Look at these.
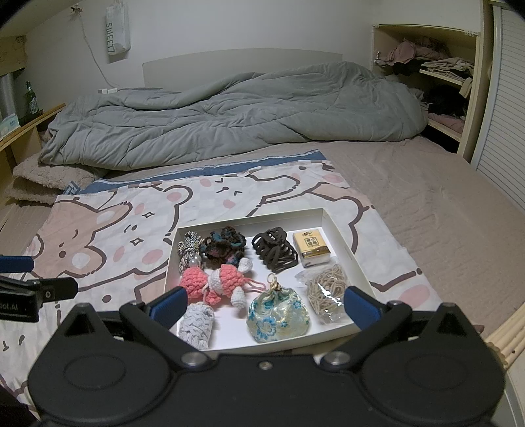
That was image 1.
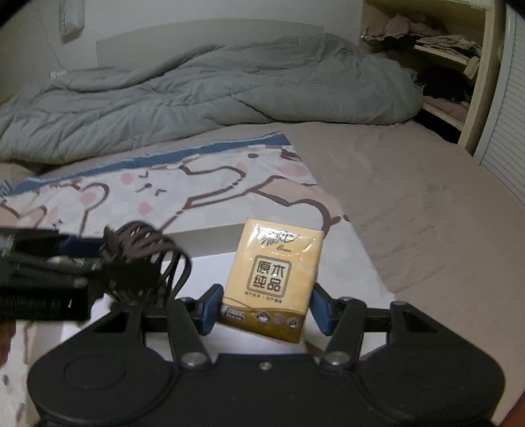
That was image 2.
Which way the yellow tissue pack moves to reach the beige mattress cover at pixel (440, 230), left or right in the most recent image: right.
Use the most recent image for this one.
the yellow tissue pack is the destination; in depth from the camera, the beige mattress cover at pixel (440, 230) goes closer
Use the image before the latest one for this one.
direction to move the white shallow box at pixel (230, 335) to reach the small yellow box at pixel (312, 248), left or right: right
